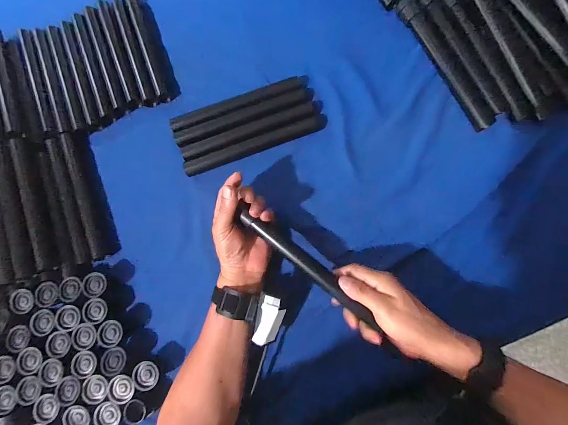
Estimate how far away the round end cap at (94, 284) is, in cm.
39.0
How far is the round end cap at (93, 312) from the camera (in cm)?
38.3
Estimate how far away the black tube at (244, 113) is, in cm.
44.1
